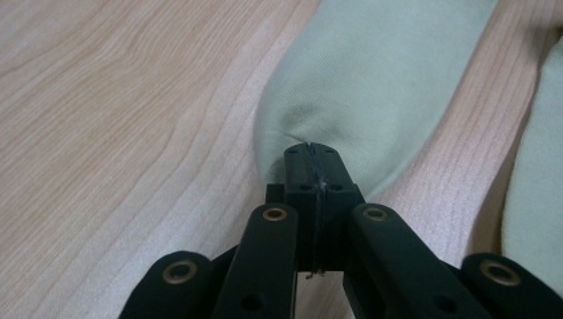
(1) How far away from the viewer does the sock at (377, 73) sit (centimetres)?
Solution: About 11.1 centimetres.
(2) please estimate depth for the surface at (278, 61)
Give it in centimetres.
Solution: About 13.5 centimetres.
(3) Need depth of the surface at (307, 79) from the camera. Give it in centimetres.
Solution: About 10.8 centimetres.
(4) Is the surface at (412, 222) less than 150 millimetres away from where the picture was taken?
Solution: Yes.
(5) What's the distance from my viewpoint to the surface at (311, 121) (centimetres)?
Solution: About 10.3 centimetres.
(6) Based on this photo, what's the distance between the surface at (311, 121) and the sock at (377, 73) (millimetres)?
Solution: About 34 millimetres.
